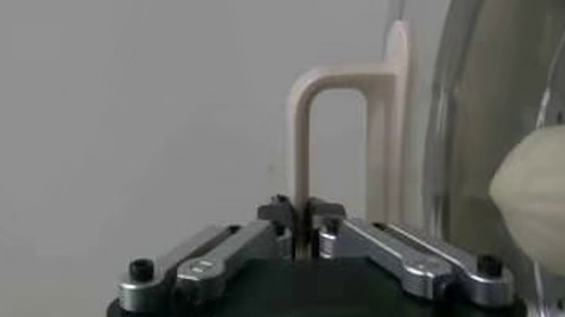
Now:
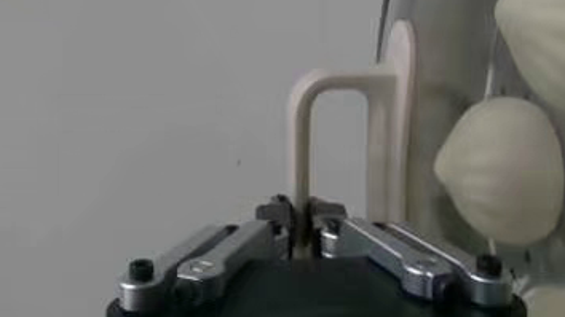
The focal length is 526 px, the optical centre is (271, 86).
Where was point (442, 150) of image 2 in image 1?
[498, 174]
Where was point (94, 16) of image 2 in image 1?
[135, 12]
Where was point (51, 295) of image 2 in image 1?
[70, 287]
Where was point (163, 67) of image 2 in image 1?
[200, 68]
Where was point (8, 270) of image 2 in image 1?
[29, 258]
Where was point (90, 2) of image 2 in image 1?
out of view
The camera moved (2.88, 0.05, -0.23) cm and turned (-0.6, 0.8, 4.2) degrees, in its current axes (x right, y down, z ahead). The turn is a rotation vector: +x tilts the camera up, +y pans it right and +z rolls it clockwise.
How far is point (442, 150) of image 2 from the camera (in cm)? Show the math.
In image 1: (498, 174)
Lens distortion: small
Corrected for the turn = (498, 174) rotated by (0.6, -0.8, -4.2) degrees = (495, 151)
Parallax in x = 495 - 442 = 53 px
Pixels from centre = 495 - 271 = 224 px
Depth = (focal length * move right - pixels from centre * move ahead) / parallax = (526 * 2.88 - 224 * (-0.23)) / 53 = (1514.88 - (-51.52)) / 53 = 1566.4 / 53 = 29.6 cm
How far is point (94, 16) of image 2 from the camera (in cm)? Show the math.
In image 1: (135, 12)
Lens distortion: small
Corrected for the turn = (135, 12) rotated by (0.6, -0.8, -4.2) degrees = (122, 17)
Parallax in x = 122 - 94 = 28 px
Pixels from centre = 122 - 271 = -149 px
Depth = (focal length * move right - pixels from centre * move ahead) / parallax = (526 * 2.88 - (-149) * (-0.23)) / 28 = (1514.88 - 34.27) / 28 = 1480.61 / 28 = 52.9 cm
